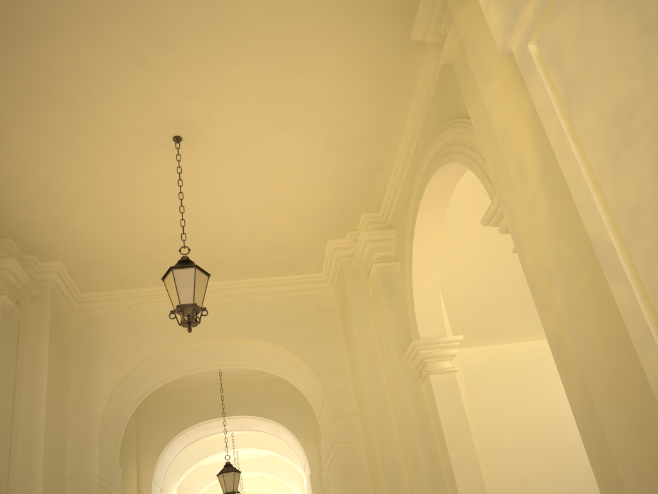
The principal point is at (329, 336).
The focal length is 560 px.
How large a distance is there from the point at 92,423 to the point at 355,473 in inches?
163

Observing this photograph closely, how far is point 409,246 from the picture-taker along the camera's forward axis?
7.53 m

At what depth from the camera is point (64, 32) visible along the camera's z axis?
5.25m

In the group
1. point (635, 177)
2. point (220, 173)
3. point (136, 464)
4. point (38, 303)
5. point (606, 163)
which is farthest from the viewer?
point (136, 464)

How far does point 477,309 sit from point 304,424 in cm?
488

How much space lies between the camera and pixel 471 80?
4683 mm

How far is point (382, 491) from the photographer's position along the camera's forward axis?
7992 millimetres

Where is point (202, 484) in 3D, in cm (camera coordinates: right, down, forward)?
(-487, 564, 2158)

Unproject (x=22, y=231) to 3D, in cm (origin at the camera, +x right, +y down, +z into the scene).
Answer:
(-420, -144, 771)

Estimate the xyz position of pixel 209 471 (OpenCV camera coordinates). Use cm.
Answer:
(-464, 522, 2180)

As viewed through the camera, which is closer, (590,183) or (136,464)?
(590,183)

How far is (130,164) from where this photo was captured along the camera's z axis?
22.7 ft

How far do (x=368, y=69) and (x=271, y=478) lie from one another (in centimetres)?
2188

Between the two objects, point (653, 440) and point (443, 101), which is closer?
point (653, 440)

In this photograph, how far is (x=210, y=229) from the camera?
834 centimetres

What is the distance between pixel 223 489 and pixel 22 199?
6.52 meters

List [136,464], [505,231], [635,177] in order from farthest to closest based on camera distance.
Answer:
[136,464] > [505,231] > [635,177]

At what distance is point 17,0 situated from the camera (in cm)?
492

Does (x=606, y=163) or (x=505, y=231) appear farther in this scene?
(x=505, y=231)

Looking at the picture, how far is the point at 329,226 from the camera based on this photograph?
345 inches

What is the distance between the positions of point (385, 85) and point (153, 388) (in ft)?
22.0

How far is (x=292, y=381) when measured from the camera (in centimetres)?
1065

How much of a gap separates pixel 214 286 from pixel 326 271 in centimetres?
195
